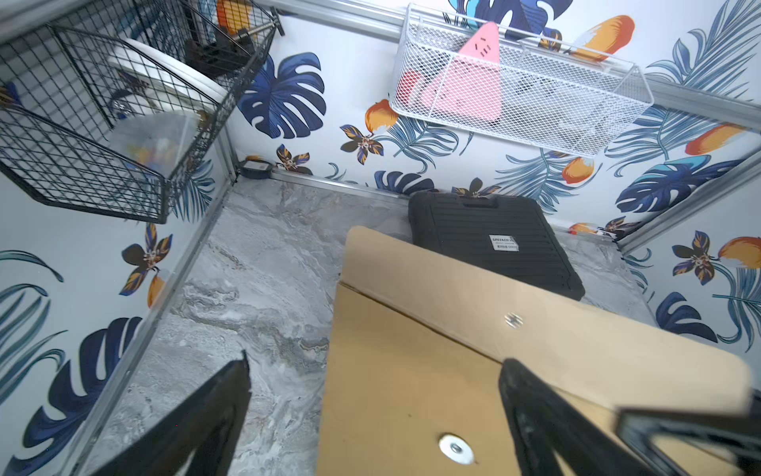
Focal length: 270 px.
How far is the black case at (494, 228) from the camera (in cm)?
64.2
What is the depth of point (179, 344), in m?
0.459
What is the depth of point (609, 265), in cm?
75.4
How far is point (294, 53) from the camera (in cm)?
51.0
